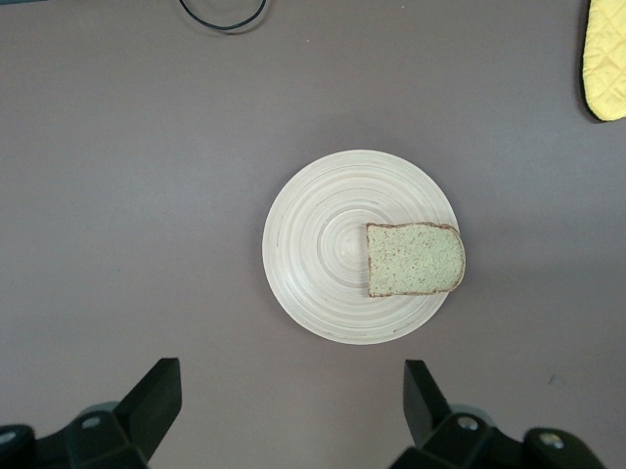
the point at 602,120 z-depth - 0.586 meters
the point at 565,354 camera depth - 0.622 meters
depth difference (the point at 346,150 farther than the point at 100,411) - 0.503 meters
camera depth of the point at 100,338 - 0.650 meters
